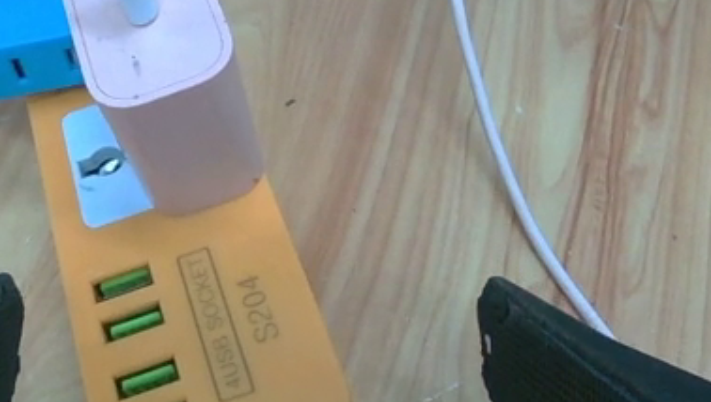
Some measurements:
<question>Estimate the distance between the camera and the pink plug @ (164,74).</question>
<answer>5.4in</answer>
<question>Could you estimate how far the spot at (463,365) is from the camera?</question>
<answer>7.3in</answer>
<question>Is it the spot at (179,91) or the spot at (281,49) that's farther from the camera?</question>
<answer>the spot at (281,49)</answer>
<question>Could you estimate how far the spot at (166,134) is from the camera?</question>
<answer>5.7in</answer>
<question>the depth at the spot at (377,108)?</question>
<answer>8.7in</answer>
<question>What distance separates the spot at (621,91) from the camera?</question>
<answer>8.7in</answer>
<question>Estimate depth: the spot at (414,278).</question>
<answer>7.7in</answer>
